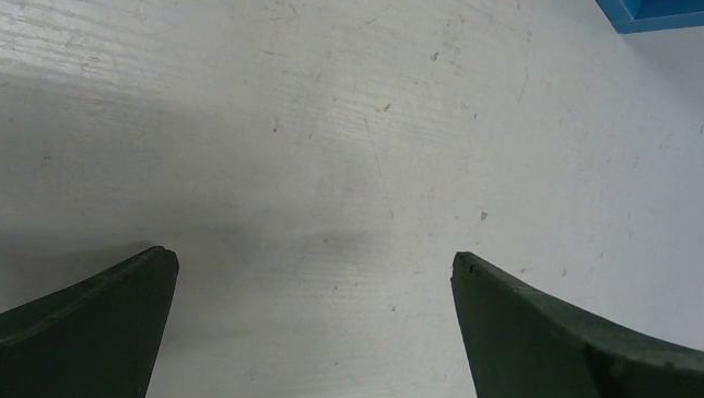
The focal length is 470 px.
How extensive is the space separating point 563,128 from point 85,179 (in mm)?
244

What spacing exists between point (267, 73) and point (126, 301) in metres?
0.090

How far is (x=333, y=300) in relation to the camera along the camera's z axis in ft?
0.651

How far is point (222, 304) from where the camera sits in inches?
6.65

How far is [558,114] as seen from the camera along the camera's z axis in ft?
0.880

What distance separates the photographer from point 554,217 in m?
0.284

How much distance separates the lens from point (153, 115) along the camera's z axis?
14.5 cm

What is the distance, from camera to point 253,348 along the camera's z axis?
7.06 inches

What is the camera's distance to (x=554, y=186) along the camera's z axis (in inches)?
10.97

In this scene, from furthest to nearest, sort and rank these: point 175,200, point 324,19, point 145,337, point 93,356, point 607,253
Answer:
point 607,253 → point 324,19 → point 175,200 → point 145,337 → point 93,356

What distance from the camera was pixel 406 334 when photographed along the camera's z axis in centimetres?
22.7

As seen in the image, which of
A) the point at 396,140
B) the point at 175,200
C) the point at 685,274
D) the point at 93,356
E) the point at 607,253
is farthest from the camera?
the point at 685,274

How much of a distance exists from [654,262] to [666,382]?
378mm

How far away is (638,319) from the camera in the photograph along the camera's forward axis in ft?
1.247

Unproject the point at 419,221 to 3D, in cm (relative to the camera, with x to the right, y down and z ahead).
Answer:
(3.1, 1.0, 22.0)

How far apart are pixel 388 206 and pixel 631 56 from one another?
20.7 cm

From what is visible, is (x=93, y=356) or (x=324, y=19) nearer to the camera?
(x=93, y=356)

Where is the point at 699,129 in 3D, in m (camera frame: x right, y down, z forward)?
(0.270, -0.054, 0.380)

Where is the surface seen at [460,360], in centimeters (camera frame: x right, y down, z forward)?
(5.8, 8.7, 25.6)

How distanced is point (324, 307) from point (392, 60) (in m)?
0.106

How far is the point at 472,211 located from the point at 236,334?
0.131 m

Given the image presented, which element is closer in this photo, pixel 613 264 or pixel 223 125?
pixel 223 125
